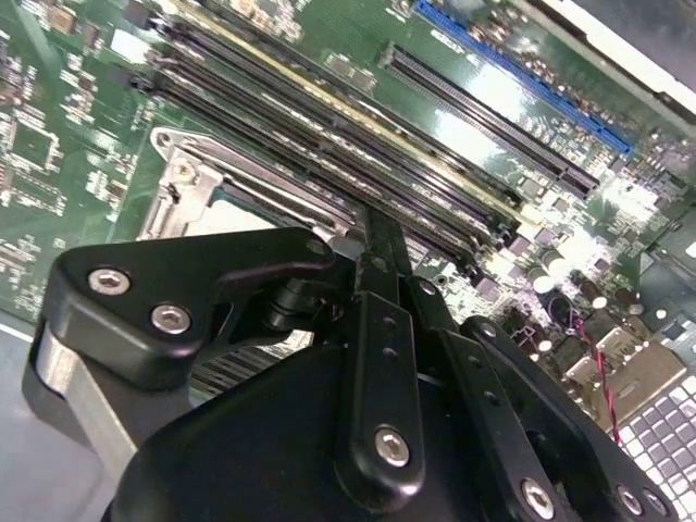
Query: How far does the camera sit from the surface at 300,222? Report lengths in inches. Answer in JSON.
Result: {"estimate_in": 6.9}
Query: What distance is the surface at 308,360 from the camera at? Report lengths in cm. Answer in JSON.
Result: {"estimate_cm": 8.1}
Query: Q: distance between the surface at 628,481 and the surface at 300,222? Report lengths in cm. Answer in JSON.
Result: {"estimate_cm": 13.2}
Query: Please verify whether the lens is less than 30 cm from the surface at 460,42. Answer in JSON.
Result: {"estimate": true}
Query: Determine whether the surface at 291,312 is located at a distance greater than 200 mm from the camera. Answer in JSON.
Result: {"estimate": false}
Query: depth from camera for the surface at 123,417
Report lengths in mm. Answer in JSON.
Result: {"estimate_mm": 63}
